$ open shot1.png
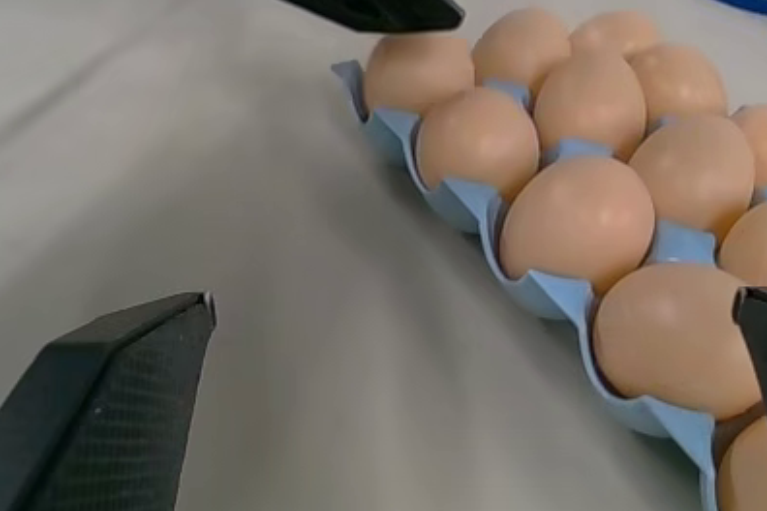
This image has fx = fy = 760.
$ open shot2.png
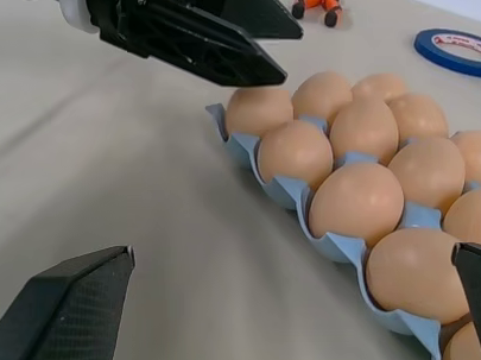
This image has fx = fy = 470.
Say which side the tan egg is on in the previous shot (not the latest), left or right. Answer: Right.
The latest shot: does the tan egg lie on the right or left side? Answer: Right.
